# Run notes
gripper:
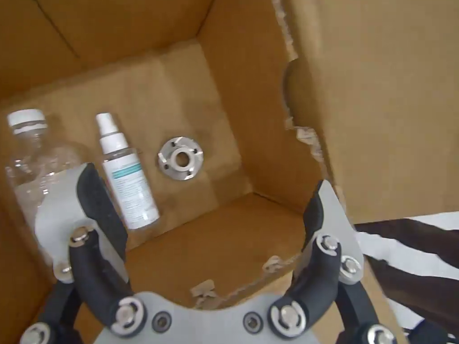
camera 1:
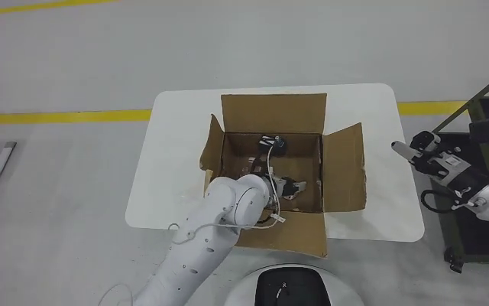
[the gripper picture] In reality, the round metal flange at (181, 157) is 5.6 centimeters wide.
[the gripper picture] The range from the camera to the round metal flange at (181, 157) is 27.9 centimeters.
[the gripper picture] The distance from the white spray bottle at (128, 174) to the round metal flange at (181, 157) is 7.1 centimeters.
